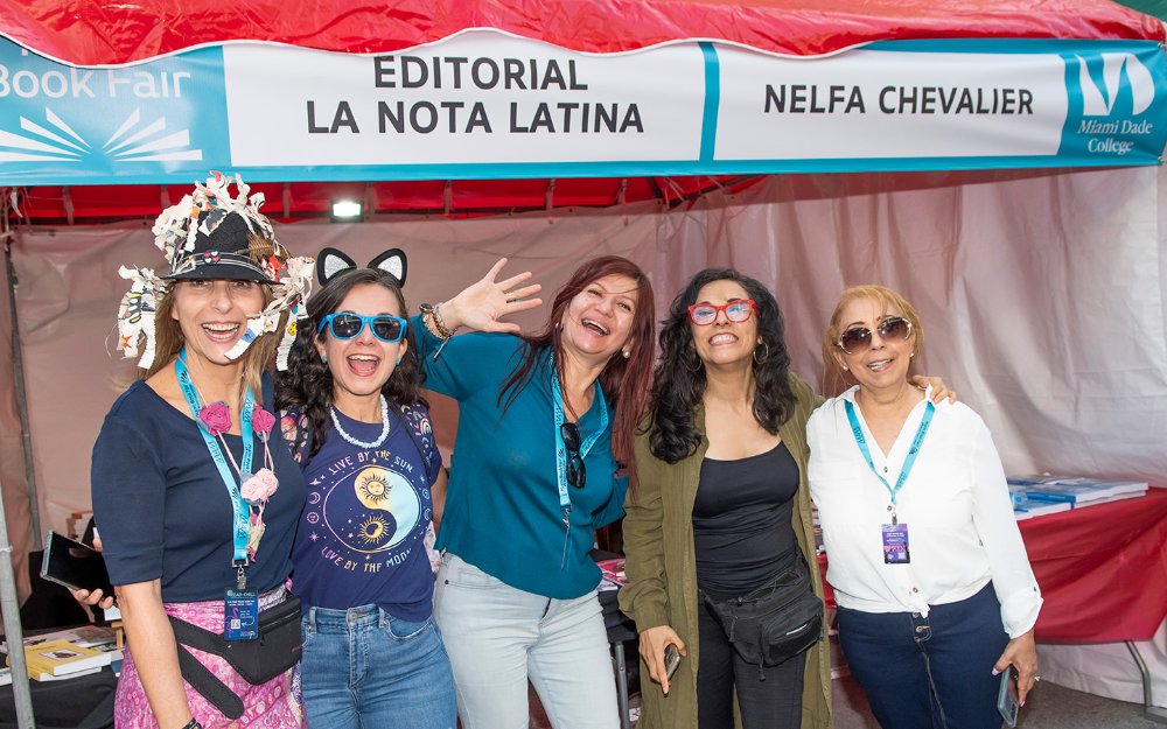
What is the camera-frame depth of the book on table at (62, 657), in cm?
313.5
